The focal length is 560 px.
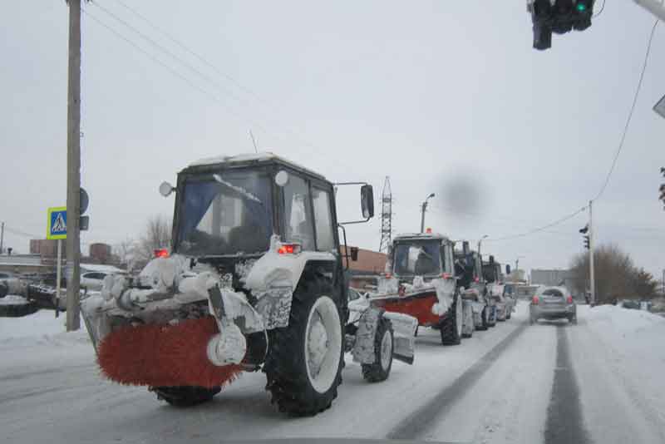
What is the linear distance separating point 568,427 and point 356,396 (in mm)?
2286

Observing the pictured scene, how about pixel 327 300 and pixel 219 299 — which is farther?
pixel 327 300

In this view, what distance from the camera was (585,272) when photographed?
6512 centimetres

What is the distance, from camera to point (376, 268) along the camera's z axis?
123 ft

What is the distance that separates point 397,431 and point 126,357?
2346 millimetres

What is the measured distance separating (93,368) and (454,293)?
7.88m

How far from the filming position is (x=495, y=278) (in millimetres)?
20766

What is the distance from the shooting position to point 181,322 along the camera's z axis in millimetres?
4387

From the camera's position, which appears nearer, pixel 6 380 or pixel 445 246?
pixel 6 380

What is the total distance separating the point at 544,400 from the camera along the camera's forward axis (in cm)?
624

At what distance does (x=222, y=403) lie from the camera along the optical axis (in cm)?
595

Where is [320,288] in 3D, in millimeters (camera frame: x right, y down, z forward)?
(-116, 634, 5375)

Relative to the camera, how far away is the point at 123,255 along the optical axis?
221 feet

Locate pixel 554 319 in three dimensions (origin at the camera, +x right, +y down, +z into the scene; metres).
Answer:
(9.03, 3.98, 22.83)

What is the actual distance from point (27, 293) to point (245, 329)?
1658 centimetres

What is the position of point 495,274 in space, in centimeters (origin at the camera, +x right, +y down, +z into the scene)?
(613, 198, 2102)

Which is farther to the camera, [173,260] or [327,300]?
[327,300]

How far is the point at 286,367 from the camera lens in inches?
189

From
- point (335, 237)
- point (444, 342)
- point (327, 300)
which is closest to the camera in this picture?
point (327, 300)

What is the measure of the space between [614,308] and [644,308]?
1431 cm

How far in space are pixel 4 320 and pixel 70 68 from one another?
20.3 feet

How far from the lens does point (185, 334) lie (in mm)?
4273

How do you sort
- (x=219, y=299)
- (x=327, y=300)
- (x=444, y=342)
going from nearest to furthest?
(x=219, y=299)
(x=327, y=300)
(x=444, y=342)
